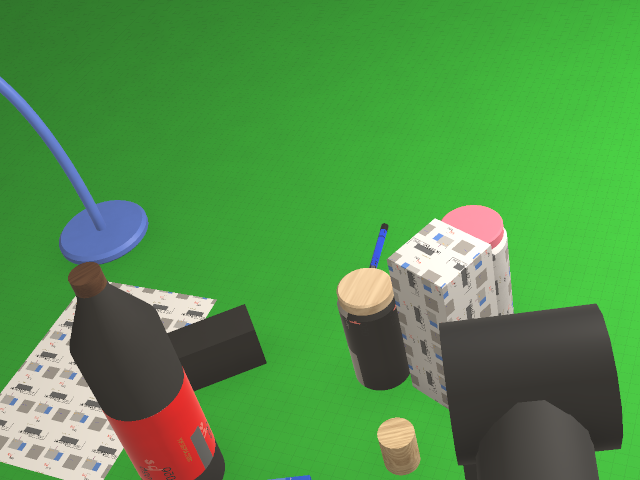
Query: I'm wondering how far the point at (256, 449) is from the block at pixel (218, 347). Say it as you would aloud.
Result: five inches
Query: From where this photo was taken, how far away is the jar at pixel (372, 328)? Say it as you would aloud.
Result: thirty-eight inches
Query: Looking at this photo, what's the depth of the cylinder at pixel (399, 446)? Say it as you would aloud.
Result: thirty-six inches
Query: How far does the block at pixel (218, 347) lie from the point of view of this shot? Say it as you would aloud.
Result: forty-two inches
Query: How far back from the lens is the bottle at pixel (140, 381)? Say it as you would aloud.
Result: thirty-three inches
